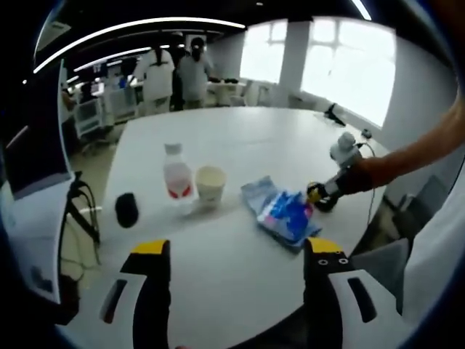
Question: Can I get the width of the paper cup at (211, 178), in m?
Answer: 0.058 m wide.

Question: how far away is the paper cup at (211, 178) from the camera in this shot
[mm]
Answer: It's 334 mm away.

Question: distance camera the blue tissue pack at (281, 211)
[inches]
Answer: It's 13.3 in away.

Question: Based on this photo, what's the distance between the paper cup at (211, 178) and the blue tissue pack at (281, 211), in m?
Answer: Best guess: 0.176 m.

